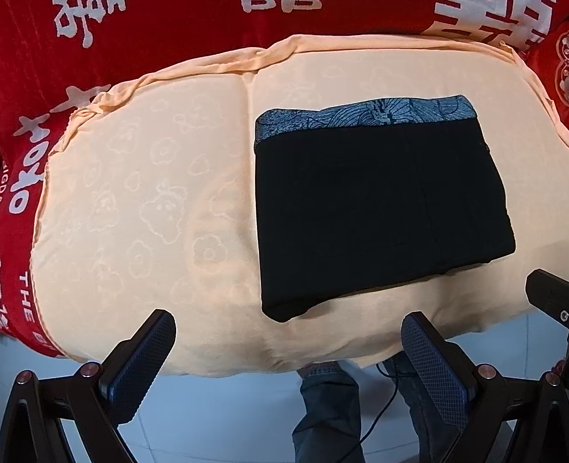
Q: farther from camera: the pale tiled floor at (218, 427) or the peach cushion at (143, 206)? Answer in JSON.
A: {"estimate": "pale tiled floor"}
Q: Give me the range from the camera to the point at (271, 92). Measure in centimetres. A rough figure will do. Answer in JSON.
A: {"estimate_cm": 41}
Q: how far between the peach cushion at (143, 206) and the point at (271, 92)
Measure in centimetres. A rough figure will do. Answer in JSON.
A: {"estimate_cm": 27}
